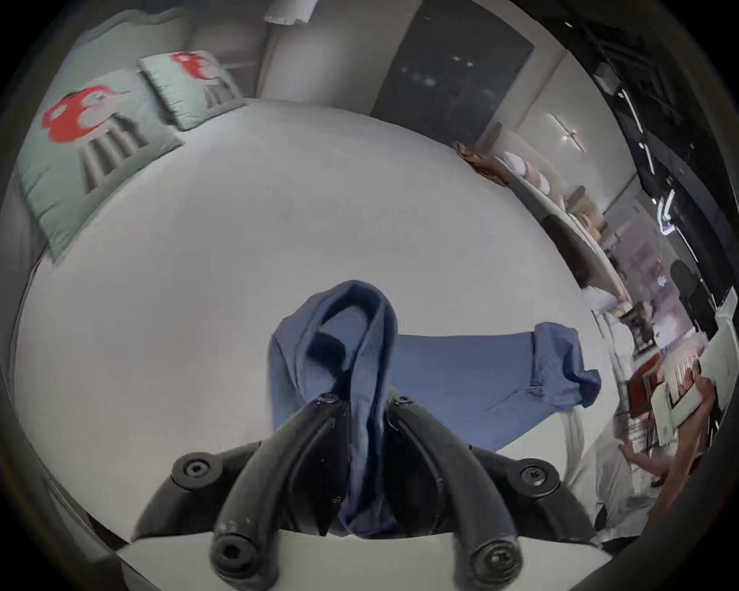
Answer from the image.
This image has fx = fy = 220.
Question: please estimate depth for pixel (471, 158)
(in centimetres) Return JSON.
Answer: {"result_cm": 86.6}

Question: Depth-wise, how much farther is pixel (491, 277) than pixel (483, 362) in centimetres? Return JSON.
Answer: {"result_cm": 13.3}

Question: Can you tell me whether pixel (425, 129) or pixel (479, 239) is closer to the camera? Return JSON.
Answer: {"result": "pixel (479, 239)"}

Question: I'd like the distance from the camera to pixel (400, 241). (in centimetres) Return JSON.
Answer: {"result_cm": 32.9}

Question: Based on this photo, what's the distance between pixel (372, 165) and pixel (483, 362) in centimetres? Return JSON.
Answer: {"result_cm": 48.8}

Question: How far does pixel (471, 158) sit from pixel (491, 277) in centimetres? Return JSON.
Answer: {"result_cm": 85.5}

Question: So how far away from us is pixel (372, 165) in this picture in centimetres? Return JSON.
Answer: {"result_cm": 47.9}

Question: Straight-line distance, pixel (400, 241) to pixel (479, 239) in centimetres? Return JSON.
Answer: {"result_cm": 22.3}

